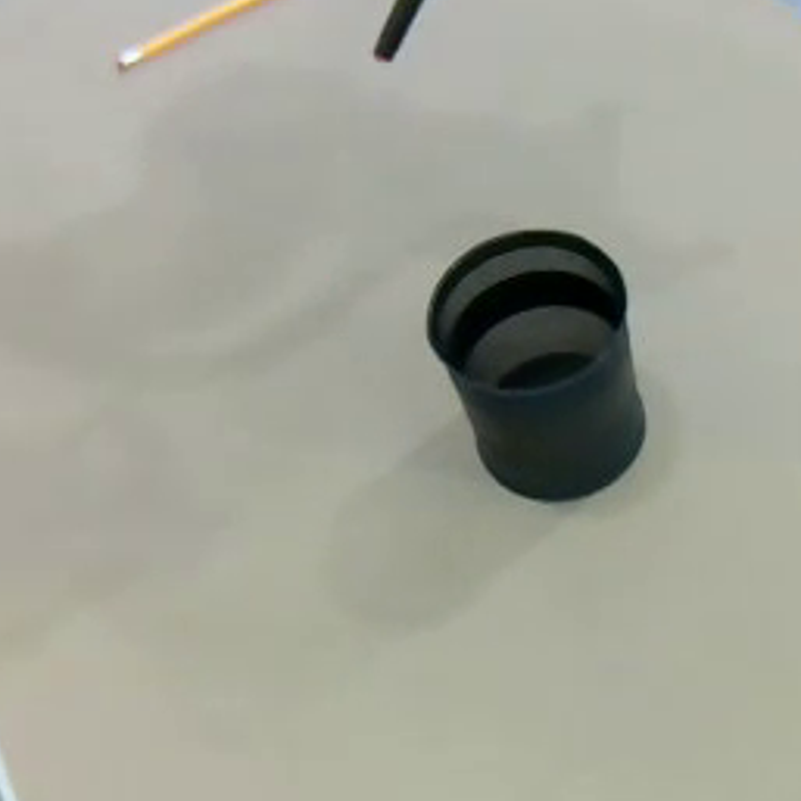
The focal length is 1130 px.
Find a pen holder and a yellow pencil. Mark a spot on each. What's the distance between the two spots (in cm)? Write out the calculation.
Pen holder: pixel (531, 341), depth ≈ 52.6 cm
Yellow pencil: pixel (197, 26), depth ≈ 71.5 cm
Offset across the image ≈ 36.0 cm
Depth offset = 71.5 − 52.6 = 18.9 cm
Straight-line distance = √(offset across the image² + depth offset²) = √(36.0² + 18.9²) = 40.7 cm
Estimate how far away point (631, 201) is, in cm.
59.2
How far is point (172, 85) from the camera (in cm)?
69.7
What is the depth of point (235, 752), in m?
0.50
